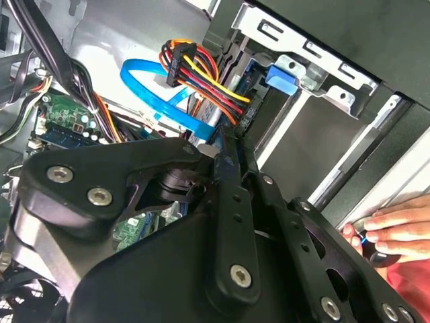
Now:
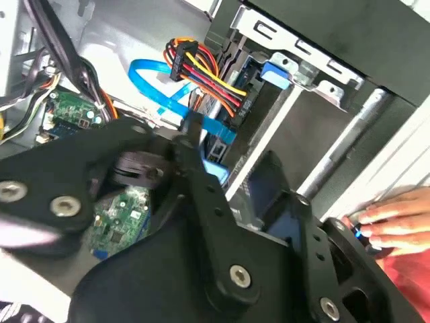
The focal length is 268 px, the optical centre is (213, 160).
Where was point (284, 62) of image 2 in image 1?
[291, 66]
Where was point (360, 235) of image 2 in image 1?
[365, 240]
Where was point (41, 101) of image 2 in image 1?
[33, 104]
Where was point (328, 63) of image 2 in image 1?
[340, 67]
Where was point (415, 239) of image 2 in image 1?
[423, 247]
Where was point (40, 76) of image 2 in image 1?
[31, 79]
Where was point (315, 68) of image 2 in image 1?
[324, 72]
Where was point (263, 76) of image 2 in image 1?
[268, 81]
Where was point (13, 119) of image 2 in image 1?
[4, 123]
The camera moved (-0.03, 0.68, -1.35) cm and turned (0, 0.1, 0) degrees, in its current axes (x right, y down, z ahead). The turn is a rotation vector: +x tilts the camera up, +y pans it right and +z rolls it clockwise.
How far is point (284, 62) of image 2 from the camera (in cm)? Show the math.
Match in image 1: (291, 66)
Lens distortion: small
Without the rotation = (291, 66) rotated by (0, -0.1, 0) degrees = (290, 66)
Parallax in x = 290 - 284 = 6 px, too small to triangulate
Depth by eye ≈ 15.5 cm
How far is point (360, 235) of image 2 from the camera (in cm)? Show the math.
Match in image 1: (365, 240)
Lens distortion: small
Without the rotation = (365, 240) rotated by (0, -0.1, 0) degrees = (364, 240)
Parallax in y = 240 - 235 = 5 px, too small to triangulate
Depth by eye ≈ 40.8 cm
